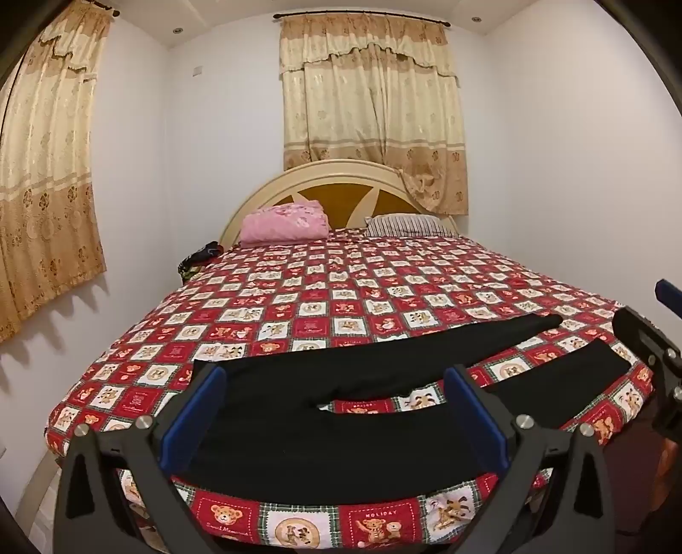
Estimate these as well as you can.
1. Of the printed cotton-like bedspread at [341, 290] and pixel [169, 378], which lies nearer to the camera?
pixel [169, 378]
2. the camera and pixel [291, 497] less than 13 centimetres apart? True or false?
False
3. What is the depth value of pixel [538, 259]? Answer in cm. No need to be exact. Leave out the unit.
151
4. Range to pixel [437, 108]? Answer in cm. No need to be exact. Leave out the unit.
151
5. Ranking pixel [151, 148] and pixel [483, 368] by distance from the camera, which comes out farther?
pixel [151, 148]
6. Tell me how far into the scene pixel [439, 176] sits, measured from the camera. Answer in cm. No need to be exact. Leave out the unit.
166
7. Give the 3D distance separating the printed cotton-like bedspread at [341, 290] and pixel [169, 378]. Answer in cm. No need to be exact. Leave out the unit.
54
